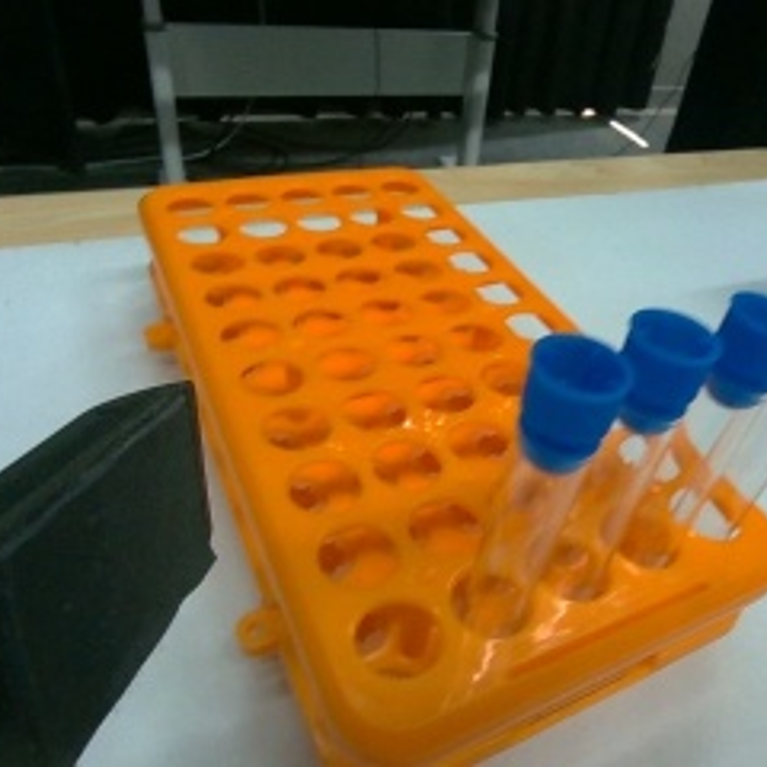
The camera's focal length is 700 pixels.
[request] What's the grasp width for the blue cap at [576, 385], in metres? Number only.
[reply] 0.014
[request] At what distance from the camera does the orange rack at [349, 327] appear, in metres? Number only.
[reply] 0.226
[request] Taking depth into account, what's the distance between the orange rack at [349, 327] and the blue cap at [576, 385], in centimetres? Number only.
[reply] 12.9
